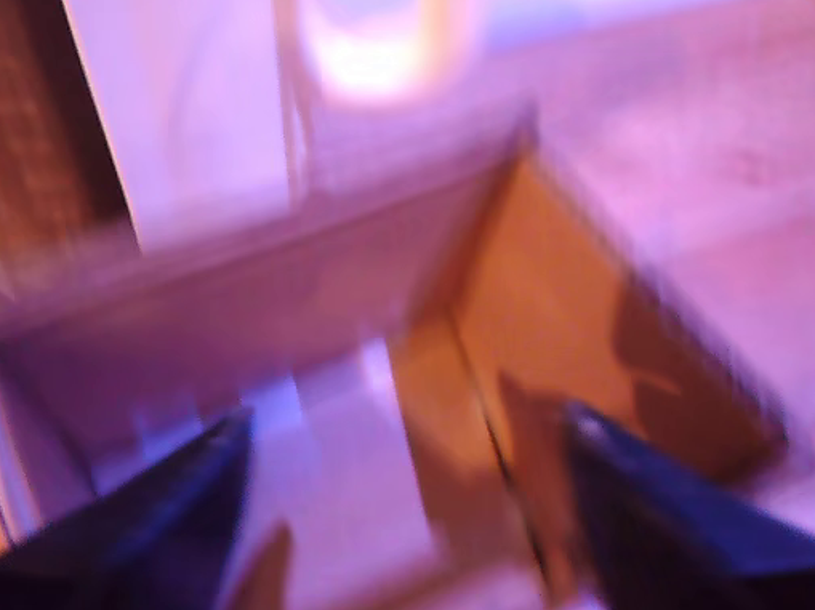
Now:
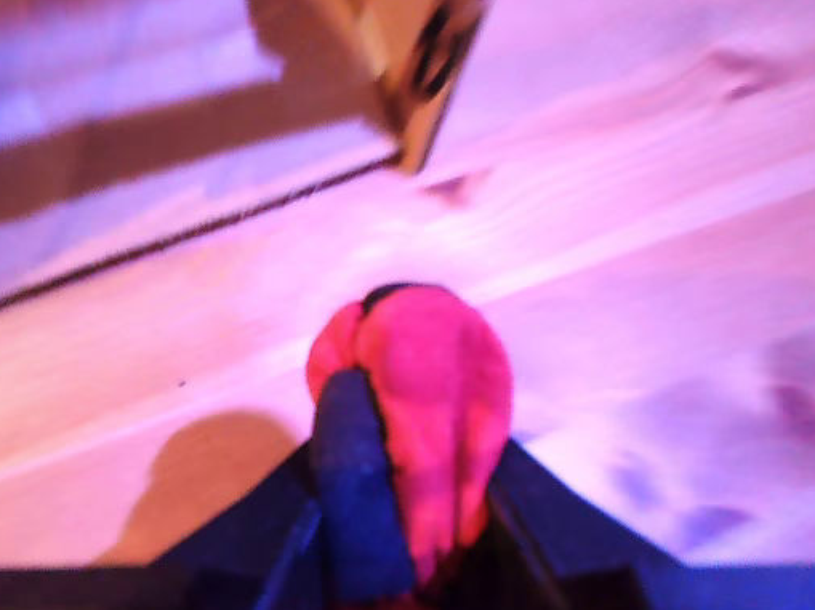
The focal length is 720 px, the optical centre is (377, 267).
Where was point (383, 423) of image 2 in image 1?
moved
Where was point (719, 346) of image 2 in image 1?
out of view
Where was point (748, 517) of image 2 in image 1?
out of view
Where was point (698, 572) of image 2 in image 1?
on the gripper
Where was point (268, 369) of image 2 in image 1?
out of view
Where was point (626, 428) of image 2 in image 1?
out of view
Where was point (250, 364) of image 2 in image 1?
out of view
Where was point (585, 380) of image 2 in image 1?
out of view
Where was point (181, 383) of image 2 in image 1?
out of view
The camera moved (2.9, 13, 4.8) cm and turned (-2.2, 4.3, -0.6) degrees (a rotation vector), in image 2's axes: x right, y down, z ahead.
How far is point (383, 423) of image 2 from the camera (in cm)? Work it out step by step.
Match in image 1: it moved, so can't triangulate
Depth by eye ~ 9.1 cm
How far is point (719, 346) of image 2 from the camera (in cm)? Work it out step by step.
Match in image 1: out of view, so can't triangulate
Depth by eye ~ 24.7 cm
